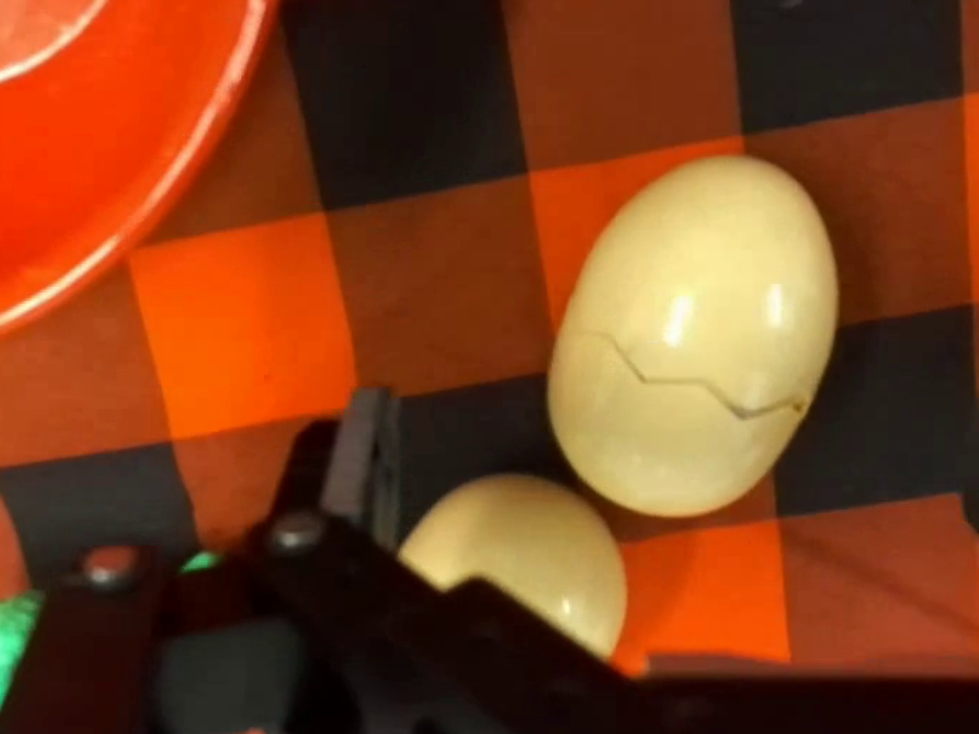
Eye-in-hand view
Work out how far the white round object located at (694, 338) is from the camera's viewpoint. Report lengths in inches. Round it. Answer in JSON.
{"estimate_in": 6}

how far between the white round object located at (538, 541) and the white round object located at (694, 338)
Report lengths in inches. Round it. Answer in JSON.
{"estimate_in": 2}

